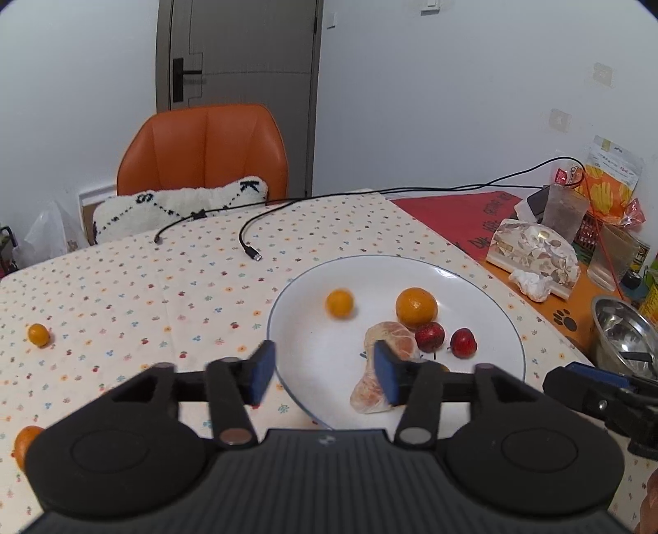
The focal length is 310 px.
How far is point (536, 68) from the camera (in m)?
0.53
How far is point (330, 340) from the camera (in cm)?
25.3
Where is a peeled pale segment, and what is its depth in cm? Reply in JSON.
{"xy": [366, 399], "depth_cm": 19.3}
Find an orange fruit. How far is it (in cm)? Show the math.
Location: (416, 308)
Opposite edges: (406, 288), (423, 324)
Span in pixels = √((423 - 406)² + (324 - 288)²) = 40 px
True span ≈ 3.5 cm
Distance from the camera = focal length × true span / span in pixels = 310 × 3.5 / 40 = 27.1 cm
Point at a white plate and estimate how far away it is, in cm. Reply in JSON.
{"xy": [320, 364], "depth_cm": 23.2}
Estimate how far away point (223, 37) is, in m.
1.13
